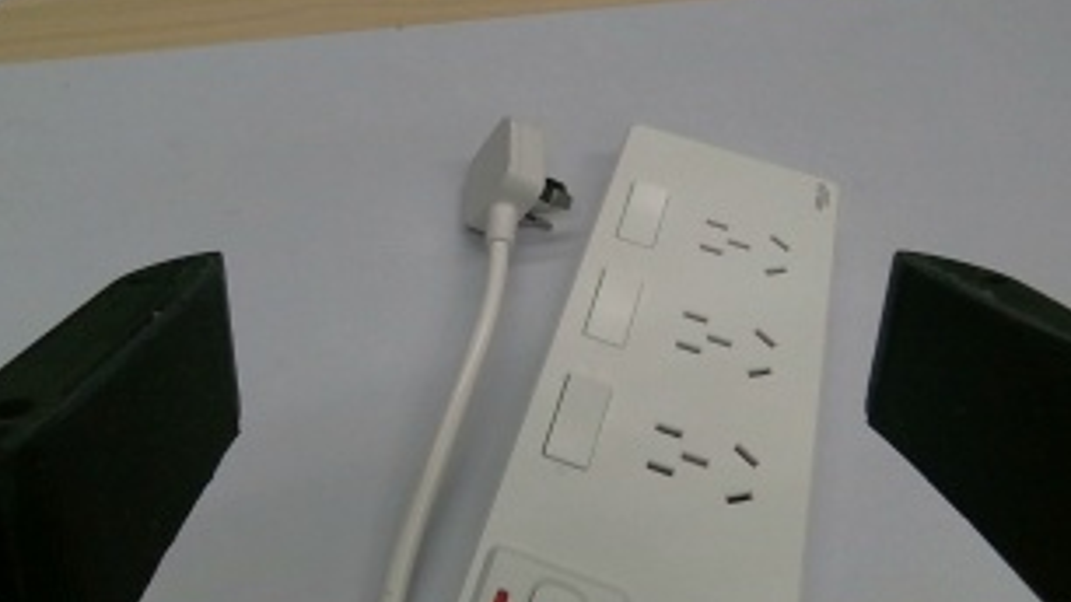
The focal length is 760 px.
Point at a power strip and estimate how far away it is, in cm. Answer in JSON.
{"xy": [635, 572], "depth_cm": 20.1}
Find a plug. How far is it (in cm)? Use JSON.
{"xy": [512, 194], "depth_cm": 27.5}
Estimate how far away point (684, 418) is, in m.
0.229
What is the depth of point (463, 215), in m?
0.302
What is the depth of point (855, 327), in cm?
28.5
